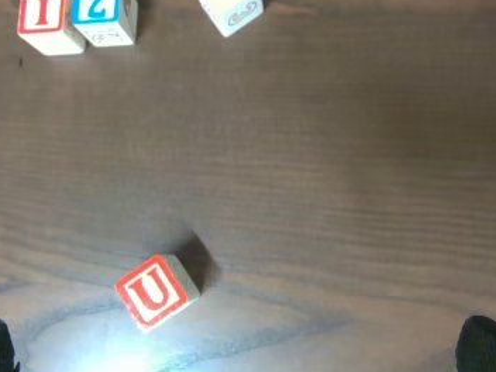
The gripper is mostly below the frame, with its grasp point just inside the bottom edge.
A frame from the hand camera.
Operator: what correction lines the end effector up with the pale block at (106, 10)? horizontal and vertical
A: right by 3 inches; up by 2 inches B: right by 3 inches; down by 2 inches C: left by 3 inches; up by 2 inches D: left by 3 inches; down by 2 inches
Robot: C: left by 3 inches; up by 2 inches
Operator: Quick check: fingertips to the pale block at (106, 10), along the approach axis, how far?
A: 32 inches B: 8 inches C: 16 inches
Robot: B: 8 inches
